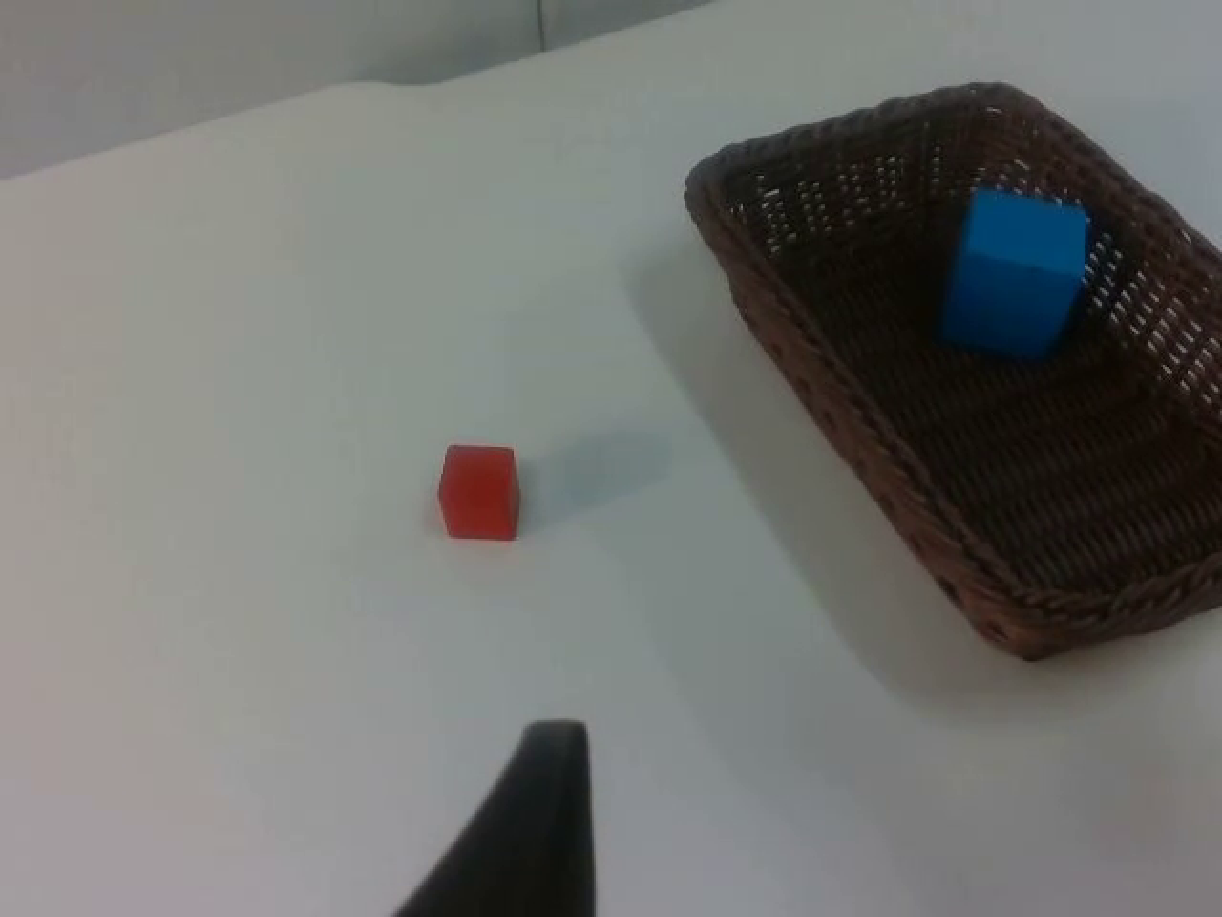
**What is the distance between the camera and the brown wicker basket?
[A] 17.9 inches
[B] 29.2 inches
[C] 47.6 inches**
A

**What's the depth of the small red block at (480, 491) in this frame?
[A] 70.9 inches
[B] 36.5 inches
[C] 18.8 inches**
C

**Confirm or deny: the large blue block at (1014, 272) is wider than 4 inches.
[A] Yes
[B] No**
B

